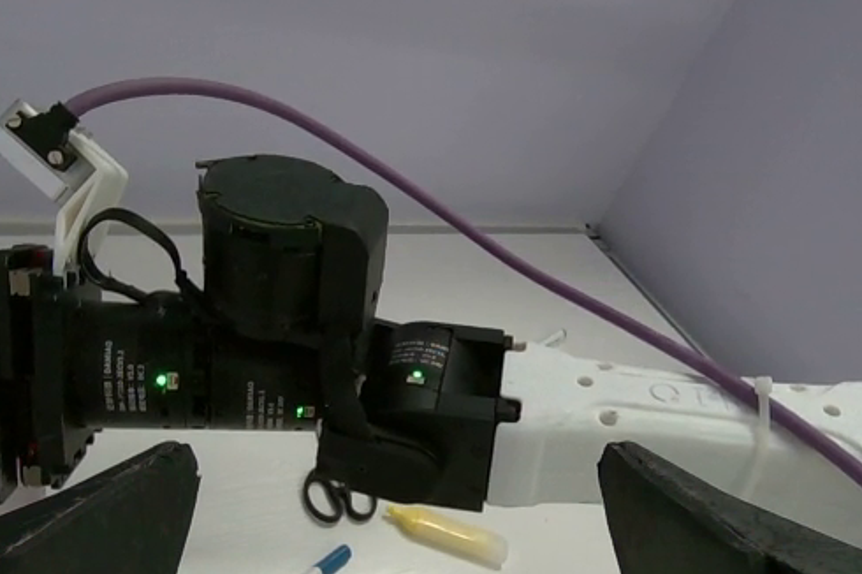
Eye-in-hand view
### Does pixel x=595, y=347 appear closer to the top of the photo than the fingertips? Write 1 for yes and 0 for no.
1

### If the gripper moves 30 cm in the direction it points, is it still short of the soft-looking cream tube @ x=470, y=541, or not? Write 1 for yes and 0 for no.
0

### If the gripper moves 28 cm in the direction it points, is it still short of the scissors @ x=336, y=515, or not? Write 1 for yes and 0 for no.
0

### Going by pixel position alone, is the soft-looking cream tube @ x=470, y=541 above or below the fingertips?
Below

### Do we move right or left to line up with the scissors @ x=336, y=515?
Left

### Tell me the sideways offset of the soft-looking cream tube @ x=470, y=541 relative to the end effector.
Right: 1.8 in

